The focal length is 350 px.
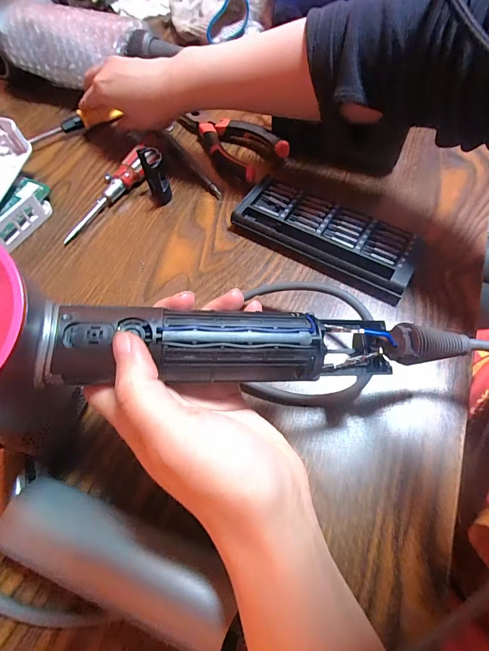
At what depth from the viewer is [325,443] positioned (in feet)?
0.73

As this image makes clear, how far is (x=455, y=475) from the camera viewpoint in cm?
21.4

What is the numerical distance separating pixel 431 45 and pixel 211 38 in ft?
1.09

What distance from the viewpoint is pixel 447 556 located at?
195 millimetres

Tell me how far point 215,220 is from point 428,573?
29.1 cm

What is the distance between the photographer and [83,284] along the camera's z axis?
289mm

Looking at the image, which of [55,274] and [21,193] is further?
[21,193]

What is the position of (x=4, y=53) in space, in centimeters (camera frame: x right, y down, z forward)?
(-27.3, -31.2, 39.3)

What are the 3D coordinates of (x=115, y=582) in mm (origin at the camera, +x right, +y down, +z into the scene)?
(-58, 115, 163)

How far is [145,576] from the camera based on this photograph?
0.16 metres

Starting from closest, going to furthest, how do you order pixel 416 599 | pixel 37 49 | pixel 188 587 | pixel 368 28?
1. pixel 188 587
2. pixel 416 599
3. pixel 368 28
4. pixel 37 49

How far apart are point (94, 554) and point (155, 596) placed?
0.116 ft

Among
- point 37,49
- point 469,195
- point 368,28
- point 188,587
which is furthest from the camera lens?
point 37,49

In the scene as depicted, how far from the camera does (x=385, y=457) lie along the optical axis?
0.720 ft

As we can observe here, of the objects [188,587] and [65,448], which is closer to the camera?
[188,587]

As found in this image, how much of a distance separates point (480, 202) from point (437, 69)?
0.15 m

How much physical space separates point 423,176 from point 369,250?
127 mm

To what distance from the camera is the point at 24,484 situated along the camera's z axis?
0.629 ft

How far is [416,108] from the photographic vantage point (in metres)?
0.24

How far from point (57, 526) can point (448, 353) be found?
0.22 m

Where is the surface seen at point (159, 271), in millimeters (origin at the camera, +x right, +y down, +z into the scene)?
(-71, -47, 294)

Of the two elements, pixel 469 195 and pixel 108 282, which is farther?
pixel 469 195

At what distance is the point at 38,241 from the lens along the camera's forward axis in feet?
1.03
